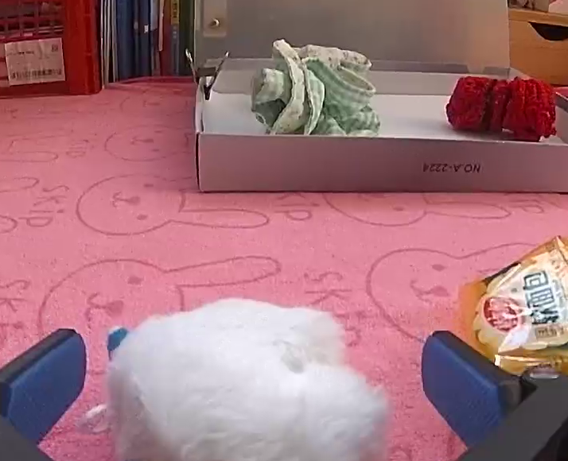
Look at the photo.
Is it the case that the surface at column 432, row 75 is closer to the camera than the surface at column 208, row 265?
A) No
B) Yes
A
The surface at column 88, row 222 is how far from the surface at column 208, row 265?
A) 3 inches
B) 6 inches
A
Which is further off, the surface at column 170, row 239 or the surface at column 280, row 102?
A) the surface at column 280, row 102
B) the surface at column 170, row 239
A
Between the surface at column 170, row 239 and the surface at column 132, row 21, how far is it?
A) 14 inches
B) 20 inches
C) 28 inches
A
